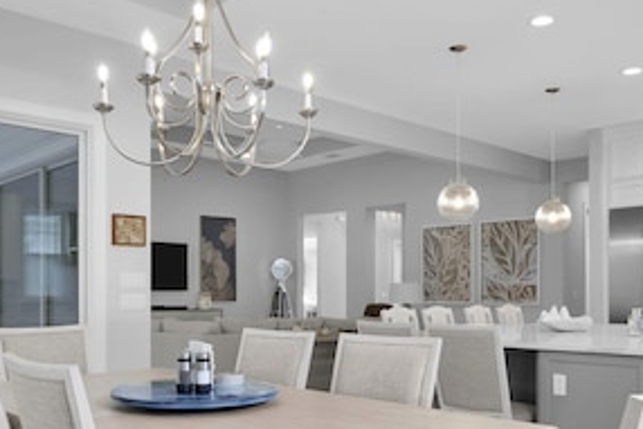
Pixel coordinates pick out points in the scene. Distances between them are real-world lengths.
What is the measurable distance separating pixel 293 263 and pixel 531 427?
27.6 ft

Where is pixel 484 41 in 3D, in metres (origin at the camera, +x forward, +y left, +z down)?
(4.79, -1.06, -1.11)

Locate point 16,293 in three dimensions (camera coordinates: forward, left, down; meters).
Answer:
(4.12, 1.86, 0.49)

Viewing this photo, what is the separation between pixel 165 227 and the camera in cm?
874

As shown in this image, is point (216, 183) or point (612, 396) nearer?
point (612, 396)

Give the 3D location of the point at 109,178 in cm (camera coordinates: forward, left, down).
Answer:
(443, 136, -22)

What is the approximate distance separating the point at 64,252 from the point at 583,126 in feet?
17.1

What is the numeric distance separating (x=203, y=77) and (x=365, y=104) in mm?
3962

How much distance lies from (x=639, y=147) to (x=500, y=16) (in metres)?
3.32

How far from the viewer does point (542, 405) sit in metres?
3.57

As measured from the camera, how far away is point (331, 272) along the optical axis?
10216 mm

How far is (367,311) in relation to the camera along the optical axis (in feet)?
28.5

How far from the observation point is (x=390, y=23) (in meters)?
4.44

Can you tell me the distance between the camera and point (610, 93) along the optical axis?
6.02 metres

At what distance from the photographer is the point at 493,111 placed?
6590 millimetres

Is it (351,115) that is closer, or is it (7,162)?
(7,162)

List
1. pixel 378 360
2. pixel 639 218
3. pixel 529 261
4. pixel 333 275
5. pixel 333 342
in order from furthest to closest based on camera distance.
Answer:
pixel 333 275 → pixel 529 261 → pixel 639 218 → pixel 333 342 → pixel 378 360

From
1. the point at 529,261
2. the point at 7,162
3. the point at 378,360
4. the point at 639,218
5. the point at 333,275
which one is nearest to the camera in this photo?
the point at 378,360

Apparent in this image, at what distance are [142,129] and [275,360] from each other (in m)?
2.36

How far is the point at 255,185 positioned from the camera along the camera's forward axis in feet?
32.6

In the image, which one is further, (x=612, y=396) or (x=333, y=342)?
(x=333, y=342)

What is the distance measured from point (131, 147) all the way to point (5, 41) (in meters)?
0.97

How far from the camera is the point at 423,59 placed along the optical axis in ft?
16.9
